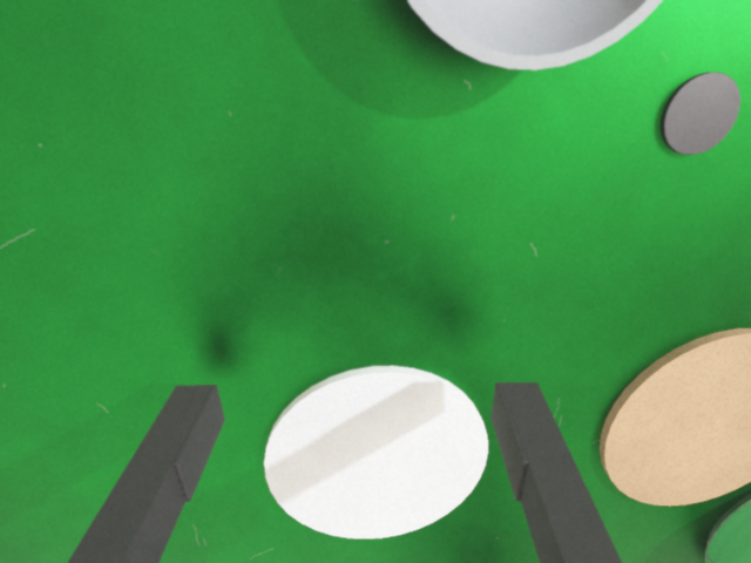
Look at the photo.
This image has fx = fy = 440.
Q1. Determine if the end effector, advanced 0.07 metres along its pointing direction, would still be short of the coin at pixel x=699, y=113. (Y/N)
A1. N

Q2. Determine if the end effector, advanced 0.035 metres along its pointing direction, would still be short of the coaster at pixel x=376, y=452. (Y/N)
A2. N

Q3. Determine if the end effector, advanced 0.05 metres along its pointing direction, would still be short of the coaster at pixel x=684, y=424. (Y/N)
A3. N

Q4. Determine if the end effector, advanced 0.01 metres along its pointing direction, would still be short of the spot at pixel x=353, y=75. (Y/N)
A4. Y

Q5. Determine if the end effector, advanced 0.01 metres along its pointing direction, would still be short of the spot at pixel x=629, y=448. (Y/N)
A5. Y

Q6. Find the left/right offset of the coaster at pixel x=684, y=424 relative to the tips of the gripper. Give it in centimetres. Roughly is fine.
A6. right: 14

